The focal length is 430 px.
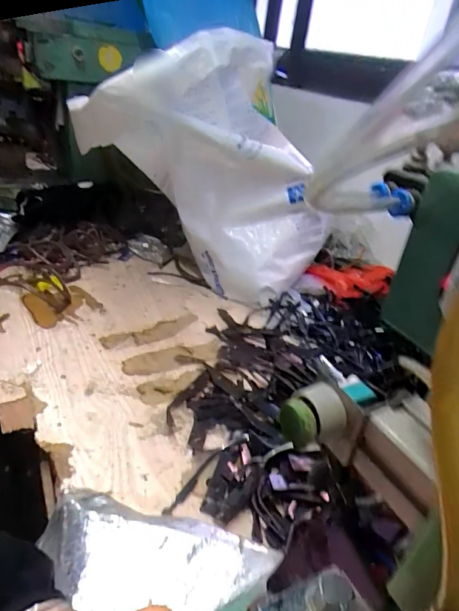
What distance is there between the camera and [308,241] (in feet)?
2.830

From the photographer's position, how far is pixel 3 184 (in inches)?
41.06

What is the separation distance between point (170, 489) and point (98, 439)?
116mm

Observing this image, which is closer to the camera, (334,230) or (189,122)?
(189,122)

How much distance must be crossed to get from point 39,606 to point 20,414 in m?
0.372

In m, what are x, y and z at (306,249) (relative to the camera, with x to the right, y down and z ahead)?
(0.155, -0.113, 0.864)

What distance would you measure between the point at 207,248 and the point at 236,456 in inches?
17.82

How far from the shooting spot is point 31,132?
48.16 inches

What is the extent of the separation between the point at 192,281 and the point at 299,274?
239mm

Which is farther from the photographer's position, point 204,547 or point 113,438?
point 113,438

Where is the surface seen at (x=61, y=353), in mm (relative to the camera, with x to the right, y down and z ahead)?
(-265, 76, 672)

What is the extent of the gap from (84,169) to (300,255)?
2.509 ft

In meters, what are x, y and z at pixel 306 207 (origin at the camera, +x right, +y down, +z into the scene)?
(0.151, -0.192, 0.834)

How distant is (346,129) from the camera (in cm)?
114.9

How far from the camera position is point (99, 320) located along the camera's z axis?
0.779 meters

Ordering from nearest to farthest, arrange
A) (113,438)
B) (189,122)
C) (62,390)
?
(113,438)
(62,390)
(189,122)

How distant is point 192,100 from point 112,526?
0.641 meters

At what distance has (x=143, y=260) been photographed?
1.007m

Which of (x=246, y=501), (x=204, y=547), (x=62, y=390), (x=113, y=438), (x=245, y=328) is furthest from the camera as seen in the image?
(x=245, y=328)

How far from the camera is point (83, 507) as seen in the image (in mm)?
438

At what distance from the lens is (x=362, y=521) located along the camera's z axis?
1.061ft

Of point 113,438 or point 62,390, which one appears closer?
point 113,438

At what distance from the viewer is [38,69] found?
3.165 feet
